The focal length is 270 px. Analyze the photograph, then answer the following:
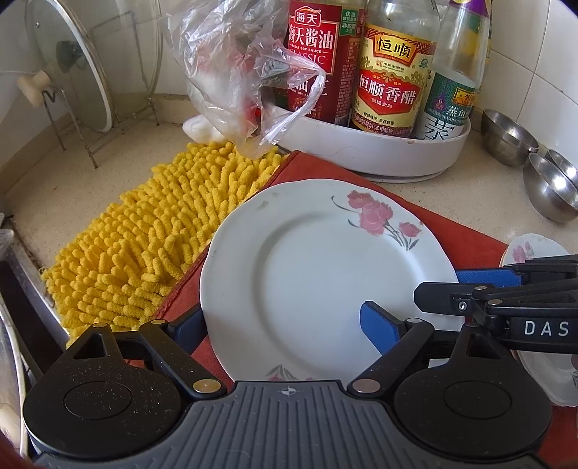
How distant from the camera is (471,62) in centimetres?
16.5

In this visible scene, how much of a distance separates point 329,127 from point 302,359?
18.7 cm

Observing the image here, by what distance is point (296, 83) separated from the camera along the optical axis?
168 mm

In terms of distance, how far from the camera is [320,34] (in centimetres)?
16.1

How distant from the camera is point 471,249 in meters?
0.207

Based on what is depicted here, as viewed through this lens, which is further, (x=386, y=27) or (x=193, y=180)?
(x=193, y=180)

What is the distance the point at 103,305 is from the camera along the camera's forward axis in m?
0.154

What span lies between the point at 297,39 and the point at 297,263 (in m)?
0.178

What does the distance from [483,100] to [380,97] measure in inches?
13.42

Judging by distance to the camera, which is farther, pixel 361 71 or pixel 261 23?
pixel 361 71

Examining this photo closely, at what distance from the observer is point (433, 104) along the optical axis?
0.689ft

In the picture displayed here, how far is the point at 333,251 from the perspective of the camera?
0.606 ft

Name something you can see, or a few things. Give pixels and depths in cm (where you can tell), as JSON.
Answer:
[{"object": "rack", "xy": [72, 72]}, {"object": "red cloth", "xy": [429, 221]}, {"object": "plastic bag", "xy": [246, 79], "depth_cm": 16.6}, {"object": "yellow chenille mat", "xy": [152, 238], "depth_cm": 18.7}]

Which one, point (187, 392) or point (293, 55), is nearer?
point (187, 392)

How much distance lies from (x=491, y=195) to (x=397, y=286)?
21.9 cm

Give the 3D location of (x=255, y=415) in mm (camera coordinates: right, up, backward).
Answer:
(-7, -37, -49)

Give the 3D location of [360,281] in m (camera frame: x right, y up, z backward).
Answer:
(0.048, -0.025, -0.174)

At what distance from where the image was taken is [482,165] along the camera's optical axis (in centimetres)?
30.5
